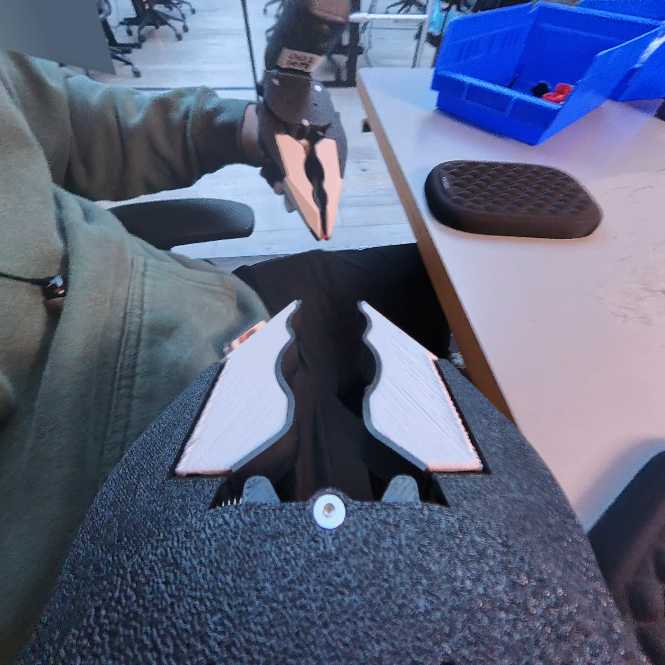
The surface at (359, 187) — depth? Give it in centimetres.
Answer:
Estimated at 164.6 centimetres.
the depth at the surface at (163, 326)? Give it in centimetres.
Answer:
Looks like 17.3 centimetres.
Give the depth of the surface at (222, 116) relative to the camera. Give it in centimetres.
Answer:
Depth: 33.1 centimetres.
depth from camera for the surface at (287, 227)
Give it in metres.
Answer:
Roughly 1.401 metres.
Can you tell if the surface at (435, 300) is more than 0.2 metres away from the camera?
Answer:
yes
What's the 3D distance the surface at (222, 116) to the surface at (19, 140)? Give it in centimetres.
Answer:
Around 22.0 centimetres, point to point.
